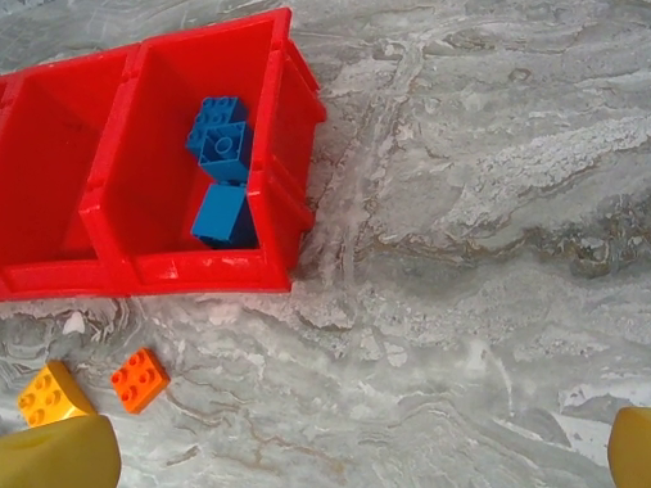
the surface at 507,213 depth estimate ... 11.8 in
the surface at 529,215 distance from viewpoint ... 11.6 in
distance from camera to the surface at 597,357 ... 9.9 in
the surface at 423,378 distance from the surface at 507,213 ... 4.4 in
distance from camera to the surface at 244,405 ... 12.4 in
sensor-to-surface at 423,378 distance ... 11.0 in
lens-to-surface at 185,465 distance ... 12.4 in
